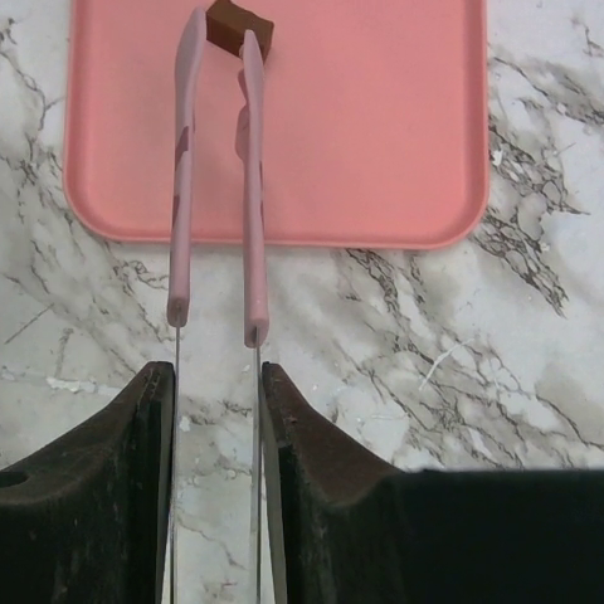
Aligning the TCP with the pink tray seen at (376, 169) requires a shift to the right.
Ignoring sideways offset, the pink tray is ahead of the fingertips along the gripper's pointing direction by 0.164 m.
